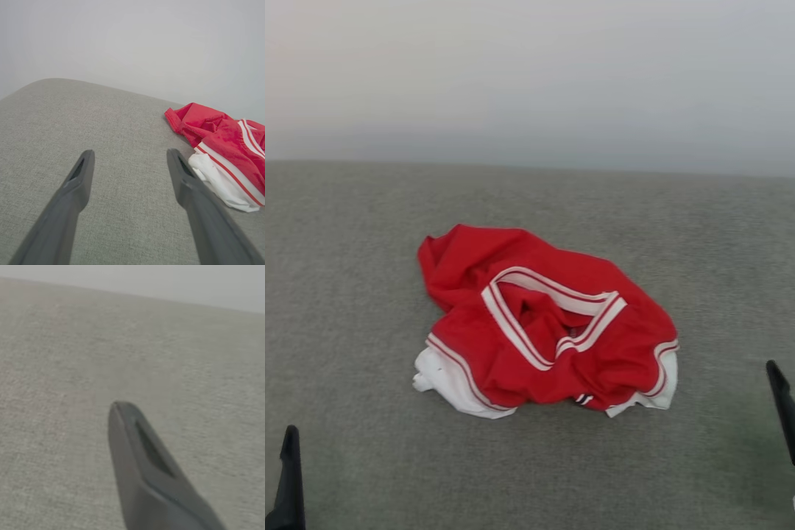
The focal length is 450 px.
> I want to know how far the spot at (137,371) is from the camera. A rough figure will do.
0.33 meters.
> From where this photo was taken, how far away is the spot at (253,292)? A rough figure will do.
0.61 meters.
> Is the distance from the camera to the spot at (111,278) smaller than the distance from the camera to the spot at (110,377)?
Nope.
